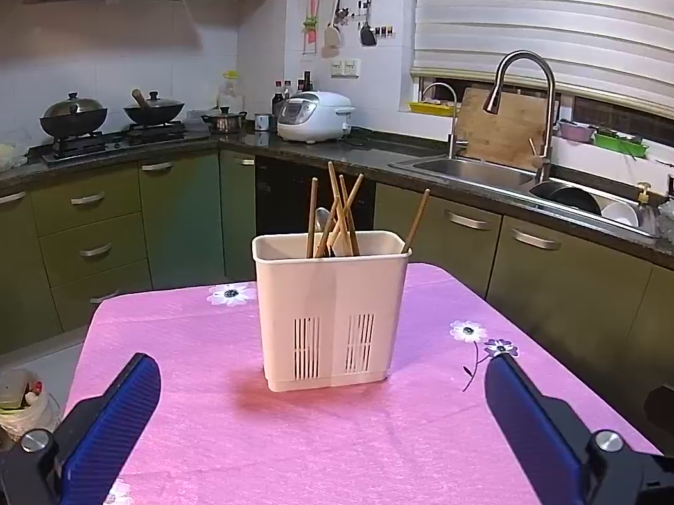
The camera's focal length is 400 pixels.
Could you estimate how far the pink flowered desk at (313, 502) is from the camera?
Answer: The camera is 27.6cm from the pink flowered desk.
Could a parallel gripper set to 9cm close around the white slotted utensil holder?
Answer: no
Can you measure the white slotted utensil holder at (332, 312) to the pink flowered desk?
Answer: It's about 17.5cm.
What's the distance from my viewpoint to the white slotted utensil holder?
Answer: Depth: 36.9cm.
